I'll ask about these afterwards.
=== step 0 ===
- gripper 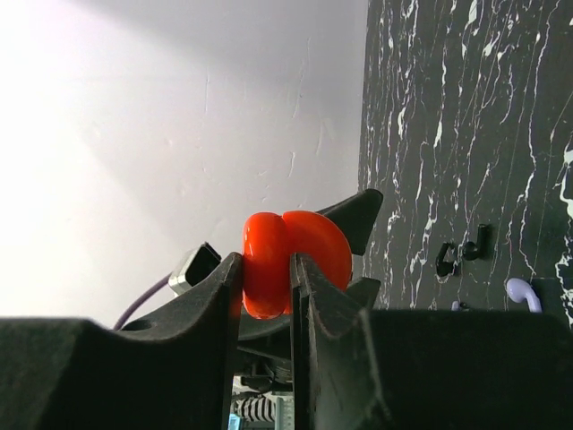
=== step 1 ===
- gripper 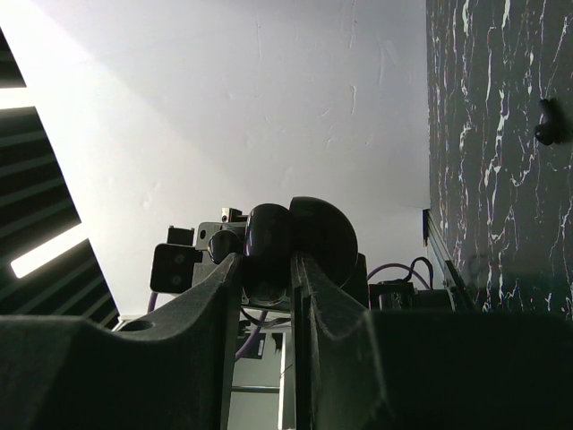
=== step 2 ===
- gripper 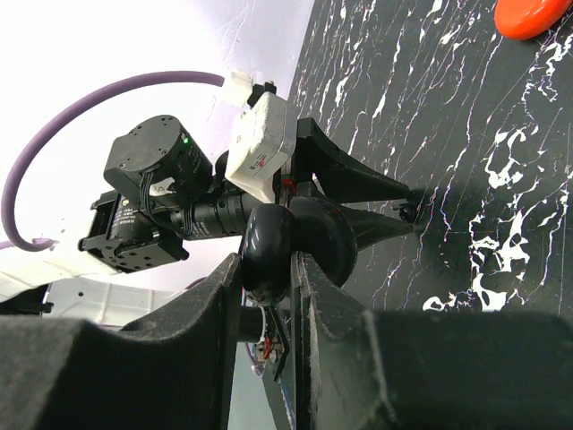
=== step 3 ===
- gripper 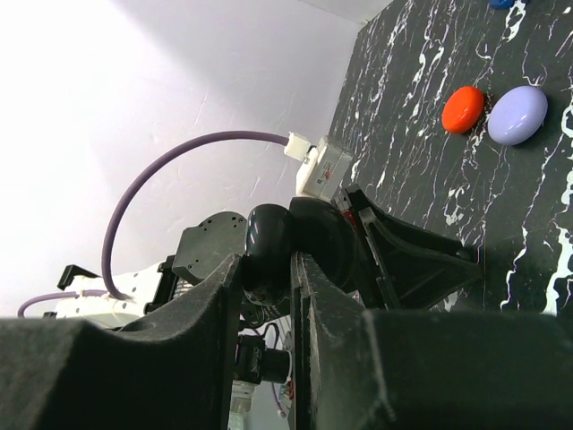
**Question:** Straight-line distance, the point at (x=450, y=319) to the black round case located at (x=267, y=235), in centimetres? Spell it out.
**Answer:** eleven centimetres

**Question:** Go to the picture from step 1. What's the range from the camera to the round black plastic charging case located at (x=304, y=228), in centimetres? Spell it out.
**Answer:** fifteen centimetres

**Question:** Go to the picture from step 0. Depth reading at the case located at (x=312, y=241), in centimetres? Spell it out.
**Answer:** fifteen centimetres

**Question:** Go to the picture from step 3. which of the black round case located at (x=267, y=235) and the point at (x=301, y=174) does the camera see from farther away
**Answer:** the point at (x=301, y=174)

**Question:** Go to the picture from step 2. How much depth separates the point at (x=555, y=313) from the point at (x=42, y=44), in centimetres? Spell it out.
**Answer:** forty-three centimetres

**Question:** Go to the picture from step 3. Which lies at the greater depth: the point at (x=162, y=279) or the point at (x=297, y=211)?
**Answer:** the point at (x=162, y=279)

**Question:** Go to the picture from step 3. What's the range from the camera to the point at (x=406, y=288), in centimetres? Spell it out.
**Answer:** twenty-nine centimetres

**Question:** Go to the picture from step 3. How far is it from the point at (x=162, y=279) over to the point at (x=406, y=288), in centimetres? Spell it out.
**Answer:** twenty-three centimetres

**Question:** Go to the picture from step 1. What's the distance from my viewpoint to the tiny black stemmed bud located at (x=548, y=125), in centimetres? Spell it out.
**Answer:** twenty-three centimetres

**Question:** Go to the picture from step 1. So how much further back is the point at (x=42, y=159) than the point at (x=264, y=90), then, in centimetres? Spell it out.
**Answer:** one hundred twenty-eight centimetres

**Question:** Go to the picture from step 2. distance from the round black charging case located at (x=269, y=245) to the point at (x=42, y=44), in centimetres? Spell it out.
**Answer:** seventy-three centimetres

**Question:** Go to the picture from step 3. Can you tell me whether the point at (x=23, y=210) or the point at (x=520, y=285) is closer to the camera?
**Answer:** the point at (x=520, y=285)

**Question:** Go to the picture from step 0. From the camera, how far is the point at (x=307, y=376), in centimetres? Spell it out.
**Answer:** nine centimetres

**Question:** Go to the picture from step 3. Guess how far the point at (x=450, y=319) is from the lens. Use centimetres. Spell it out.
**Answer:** three centimetres

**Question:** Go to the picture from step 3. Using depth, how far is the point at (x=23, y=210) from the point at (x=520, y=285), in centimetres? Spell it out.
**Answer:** ninety-eight centimetres

